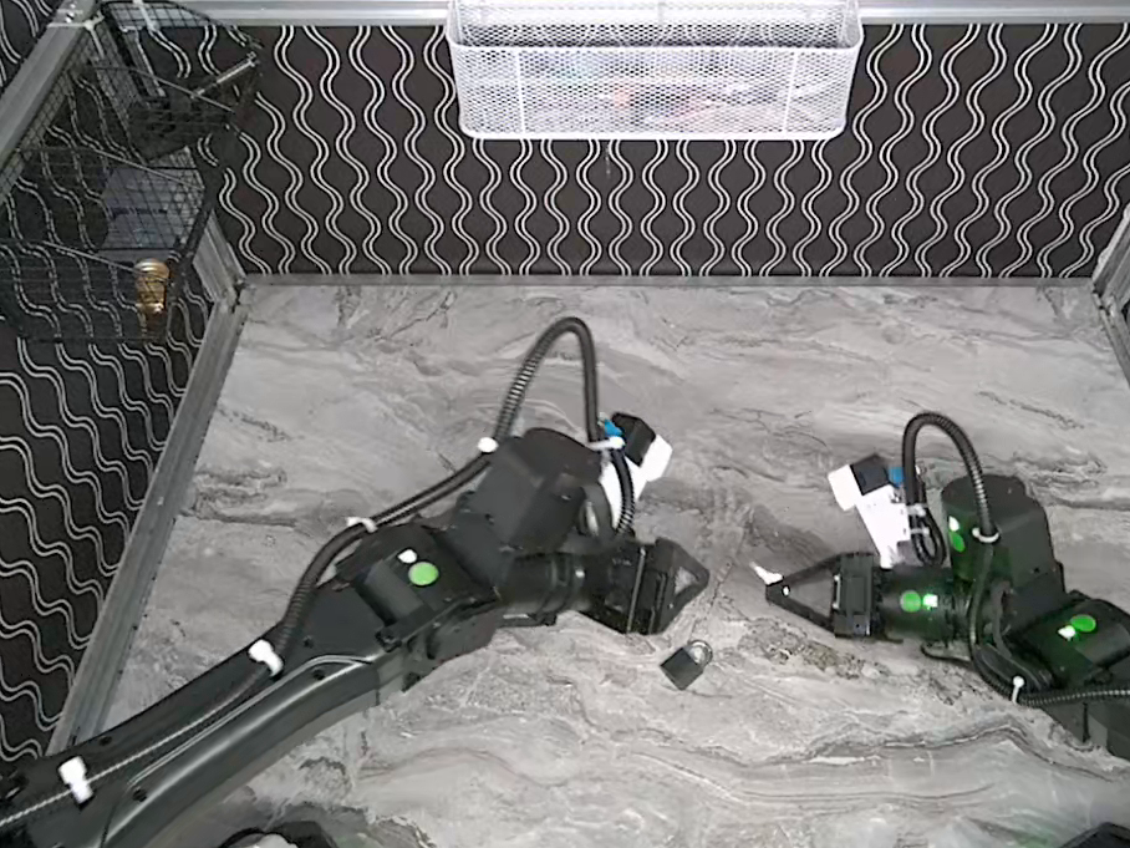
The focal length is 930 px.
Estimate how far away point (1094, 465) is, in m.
1.049
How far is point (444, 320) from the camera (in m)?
1.191
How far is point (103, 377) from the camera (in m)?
0.983
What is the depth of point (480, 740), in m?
0.855
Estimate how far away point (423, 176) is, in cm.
114.1
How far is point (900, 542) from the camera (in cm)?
73.6
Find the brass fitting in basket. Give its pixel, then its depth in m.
(151, 273), 0.826 m
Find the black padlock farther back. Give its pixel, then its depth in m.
(683, 666), 0.895 m
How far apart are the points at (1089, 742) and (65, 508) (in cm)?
90.8
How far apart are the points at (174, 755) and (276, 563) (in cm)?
54.9
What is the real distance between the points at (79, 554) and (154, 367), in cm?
24.7
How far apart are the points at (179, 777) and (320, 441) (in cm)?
65.2
